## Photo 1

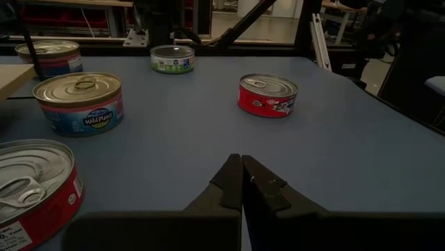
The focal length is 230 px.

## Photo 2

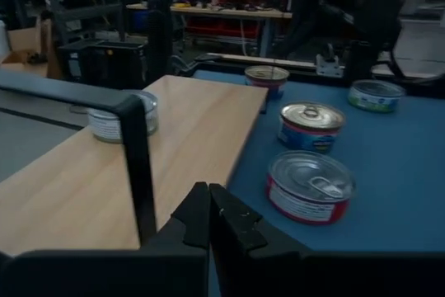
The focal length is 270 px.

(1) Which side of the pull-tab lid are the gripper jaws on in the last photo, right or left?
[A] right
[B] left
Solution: B
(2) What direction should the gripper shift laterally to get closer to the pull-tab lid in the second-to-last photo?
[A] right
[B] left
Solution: B
